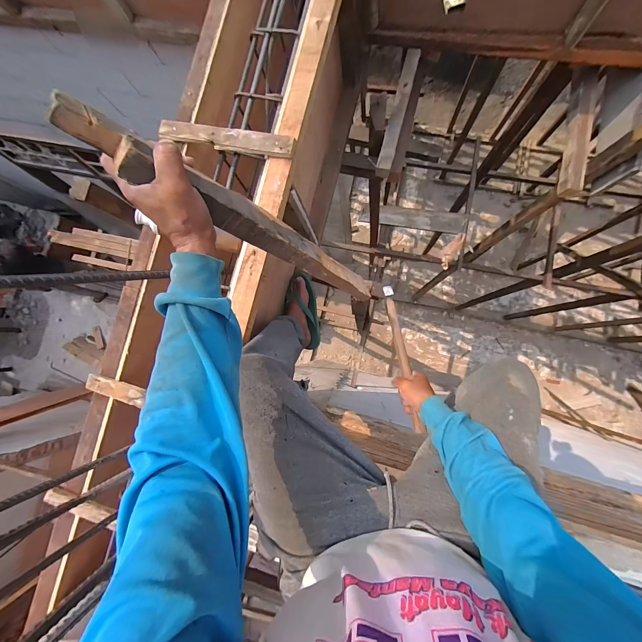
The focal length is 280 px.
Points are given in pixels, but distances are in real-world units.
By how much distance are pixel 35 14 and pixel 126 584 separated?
2.103 metres

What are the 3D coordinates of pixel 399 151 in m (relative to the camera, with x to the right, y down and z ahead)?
(0.278, -0.604, 0.997)

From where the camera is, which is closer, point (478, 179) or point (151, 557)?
point (151, 557)

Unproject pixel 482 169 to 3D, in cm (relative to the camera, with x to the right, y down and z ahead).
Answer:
(114.5, -107.3, 198.5)

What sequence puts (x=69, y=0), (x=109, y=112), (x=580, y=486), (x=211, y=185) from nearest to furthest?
(x=211, y=185), (x=580, y=486), (x=69, y=0), (x=109, y=112)

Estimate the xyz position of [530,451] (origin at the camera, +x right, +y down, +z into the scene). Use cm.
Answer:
(34.6, 21.5, 46.2)

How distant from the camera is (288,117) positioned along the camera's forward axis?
622 millimetres

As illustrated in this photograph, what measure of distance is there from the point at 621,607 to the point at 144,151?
58.6 cm

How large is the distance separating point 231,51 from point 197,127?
25.6 cm

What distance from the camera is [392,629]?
9.41 inches

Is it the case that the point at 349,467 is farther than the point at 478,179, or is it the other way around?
the point at 478,179

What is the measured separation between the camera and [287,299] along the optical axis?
0.946 m

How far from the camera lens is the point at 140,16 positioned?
3.605ft

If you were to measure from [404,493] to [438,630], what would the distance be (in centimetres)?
21.8

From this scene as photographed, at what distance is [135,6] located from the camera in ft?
3.577

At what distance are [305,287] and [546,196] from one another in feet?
3.379

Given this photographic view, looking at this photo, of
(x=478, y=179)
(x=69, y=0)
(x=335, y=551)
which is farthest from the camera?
(x=478, y=179)

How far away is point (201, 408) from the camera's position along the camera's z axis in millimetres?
289

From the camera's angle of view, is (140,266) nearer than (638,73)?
Yes

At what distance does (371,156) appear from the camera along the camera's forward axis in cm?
95.8

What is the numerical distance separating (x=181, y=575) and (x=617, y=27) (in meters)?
1.784

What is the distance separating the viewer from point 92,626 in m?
0.192

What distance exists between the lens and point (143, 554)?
214mm
